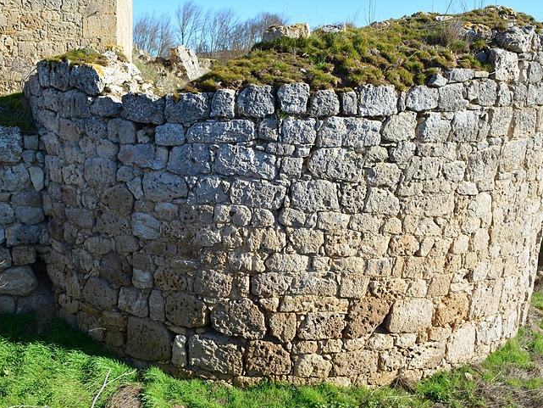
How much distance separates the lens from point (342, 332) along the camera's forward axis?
504cm

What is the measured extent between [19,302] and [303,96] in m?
3.76

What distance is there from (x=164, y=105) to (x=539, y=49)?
3661 mm

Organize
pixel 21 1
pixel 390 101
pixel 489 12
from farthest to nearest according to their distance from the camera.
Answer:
pixel 21 1 → pixel 489 12 → pixel 390 101

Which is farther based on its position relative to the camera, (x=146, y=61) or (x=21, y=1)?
(x=146, y=61)

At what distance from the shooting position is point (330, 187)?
4.77m

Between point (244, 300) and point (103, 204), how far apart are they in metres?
1.59

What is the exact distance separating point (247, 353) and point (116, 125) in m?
2.33

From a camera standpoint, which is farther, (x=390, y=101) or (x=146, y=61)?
(x=146, y=61)

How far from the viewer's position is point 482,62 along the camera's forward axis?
5.29 metres

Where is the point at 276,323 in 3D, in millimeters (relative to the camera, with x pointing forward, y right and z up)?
(4951, 44, -1039)

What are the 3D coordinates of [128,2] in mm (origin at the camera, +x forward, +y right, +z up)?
(9802, -2450, 3433)

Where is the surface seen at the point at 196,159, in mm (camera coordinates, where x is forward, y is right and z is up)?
(4811, -635, 378)

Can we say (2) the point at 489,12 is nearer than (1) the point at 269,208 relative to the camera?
No

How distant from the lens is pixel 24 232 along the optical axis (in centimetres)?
591

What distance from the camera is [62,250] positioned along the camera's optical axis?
18.8ft

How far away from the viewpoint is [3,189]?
5.87 meters

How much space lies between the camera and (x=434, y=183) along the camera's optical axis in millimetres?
5011

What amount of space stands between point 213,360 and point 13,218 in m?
2.62

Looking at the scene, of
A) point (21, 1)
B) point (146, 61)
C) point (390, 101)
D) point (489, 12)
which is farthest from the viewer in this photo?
point (146, 61)

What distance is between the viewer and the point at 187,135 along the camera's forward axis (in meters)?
4.81

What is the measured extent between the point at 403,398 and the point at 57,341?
3.31m

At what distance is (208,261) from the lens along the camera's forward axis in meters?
4.94
